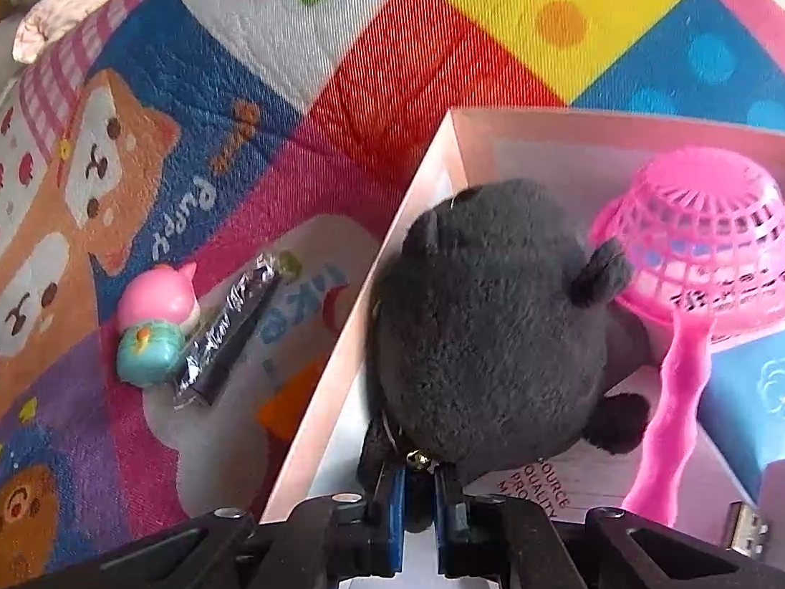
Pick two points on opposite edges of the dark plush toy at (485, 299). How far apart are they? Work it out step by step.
Physical span ≈ 8.2 cm
Edges: (471, 187), (508, 468)
Span in the image = √((508 - 471)² + (468 - 187)²) = 283 px
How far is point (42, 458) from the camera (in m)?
0.257
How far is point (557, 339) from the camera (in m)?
0.138
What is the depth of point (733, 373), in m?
0.135
